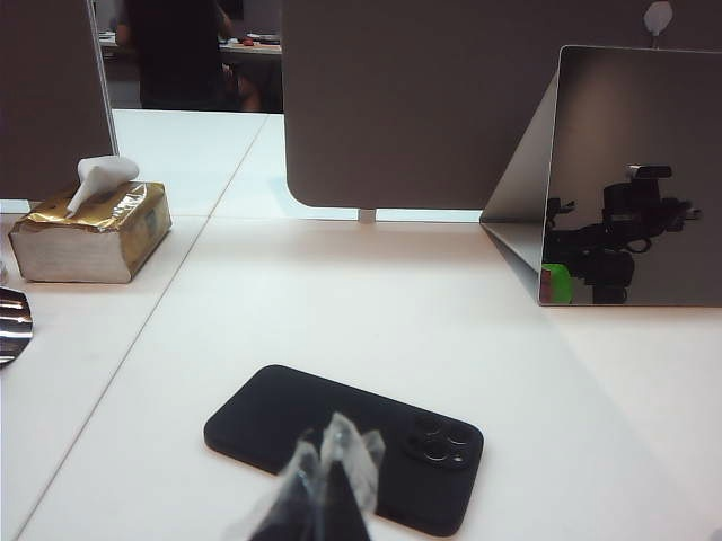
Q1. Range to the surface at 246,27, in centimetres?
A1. That's 310.3 cm.

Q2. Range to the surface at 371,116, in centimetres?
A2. That's 58.9 cm.

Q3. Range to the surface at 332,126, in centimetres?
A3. That's 59.2 cm.

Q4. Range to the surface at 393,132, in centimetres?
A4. That's 59.7 cm.

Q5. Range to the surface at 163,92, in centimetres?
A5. That's 237.2 cm.

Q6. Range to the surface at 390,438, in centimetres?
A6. That's 31.0 cm.

